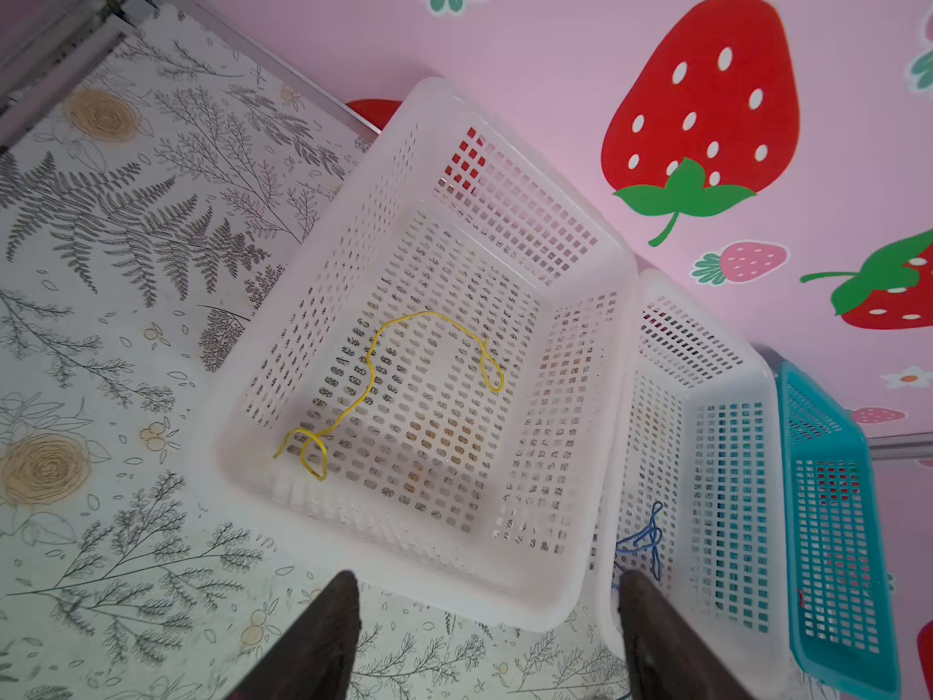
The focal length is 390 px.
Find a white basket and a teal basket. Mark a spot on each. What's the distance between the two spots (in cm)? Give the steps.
White basket: pixel (452, 506), depth ≈ 35.1 cm
Teal basket: pixel (841, 613), depth ≈ 56.0 cm
Difference in the image plane ≈ 57.8 cm
Depth difference = 56.0 − 35.1 = 20.9 cm
Distance = √(difference in the image plane² + depth difference²) = √(57.8² + 20.9²) = 61.5 cm
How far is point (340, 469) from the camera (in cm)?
31.1
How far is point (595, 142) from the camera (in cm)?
39.1
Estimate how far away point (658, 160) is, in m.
0.392
